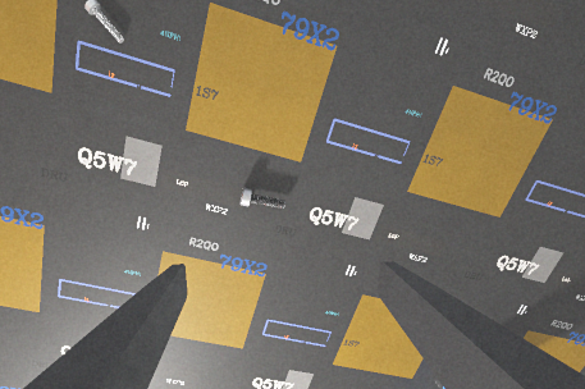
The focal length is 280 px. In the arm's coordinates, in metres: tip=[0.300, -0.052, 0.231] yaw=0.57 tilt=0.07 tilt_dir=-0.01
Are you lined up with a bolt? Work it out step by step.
Bolt: pixel (260, 198)
Spot straight below the gripper: (258, 191)
Gap right in the picture ≈ 0.001 m
Gap up in the picture ≈ -0.004 m
Picture right, in the arm's axes = (cos(yaw), sin(yaw)) = (cos(0.57), sin(0.57)) = (0.842, 0.540)
Picture up, in the arm's axes = (-sin(yaw), cos(yaw)) = (-0.540, 0.842)
Move = gap right · picture right + gap up · picture up = 0.001 · (0.842, 0.540) + (-0.004) · (-0.540, 0.842) = (0.003, -0.003) m
Target = tip + move = (0.300, -0.052) + (0.003, -0.003) = (0.303, -0.055) m
Distance to move = √(0.003² + (-0.003)²) = 0.004 m
Lined up (within 0.02 m)? 0.004 < 0.02, so yes
